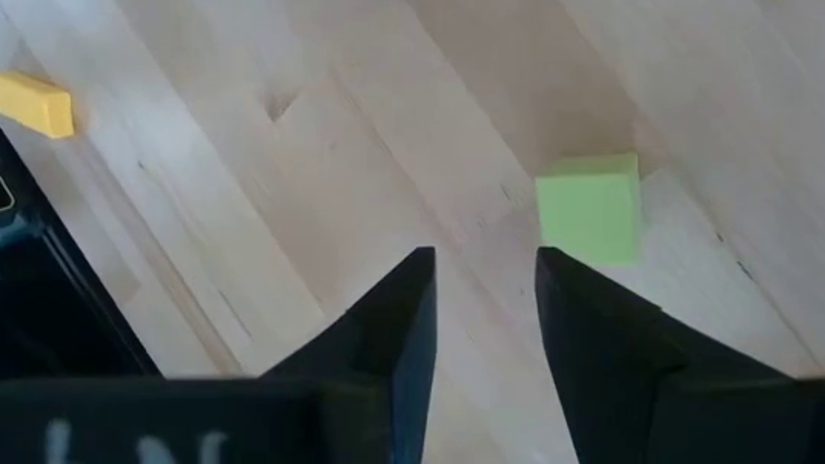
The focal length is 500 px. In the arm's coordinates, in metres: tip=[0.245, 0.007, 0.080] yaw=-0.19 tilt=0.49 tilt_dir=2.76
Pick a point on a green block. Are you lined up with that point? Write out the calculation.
Green block: pixel (590, 211)
Going straight down, the gripper lands at: (568, 194)
Gap right in the image ≈ 0.007 m
Gap up in the image ≈ -0.005 m
Image right, in the arm's axes = (cos(yaw), sin(yaw)) = (cos(-0.19), sin(-0.19)) = (0.982, -0.189)
Image up, in the arm's axes = (-sin(yaw), cos(yaw)) = (0.189, 0.982)
Move = gap right · image right + gap up · image up = 0.007 · (0.982, -0.189) + (-0.005) · (0.189, 0.982) = (0.006, -0.006) m
Goal = tip + move = (0.245, 0.007) + (0.006, -0.006) = (0.251, 0.001) m
Distance to move = √(0.006² + (-0.006)²) = 0.008 m
Lined up (within 0.02 m)? 0.008 < 0.02, so yes
